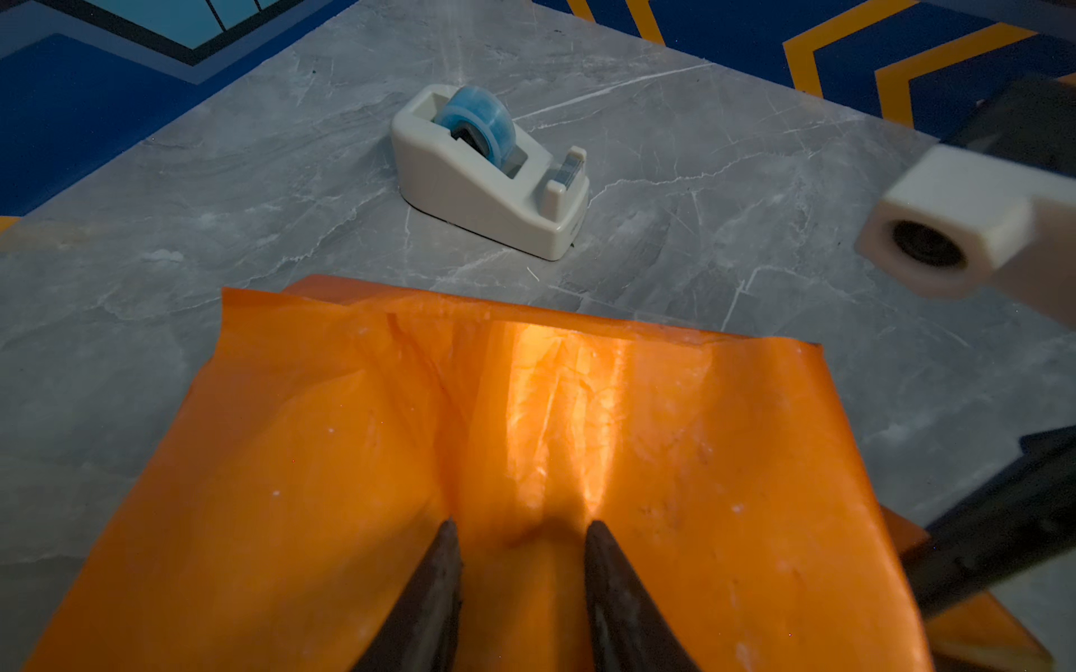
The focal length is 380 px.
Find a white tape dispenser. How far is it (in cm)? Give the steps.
Pixel: (479, 176)
Edge pixels: (391, 126), (587, 203)
Apparent size = √((587 − 391)² + (203 − 126)²) = 211 px
True size ≈ 11.8 cm
Distance = focal length × true size ÷ apparent size = 380 × 11.8 ÷ 211 = 21.3 cm
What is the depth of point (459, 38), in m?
0.34
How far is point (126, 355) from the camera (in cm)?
19.5
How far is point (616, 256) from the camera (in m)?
0.24
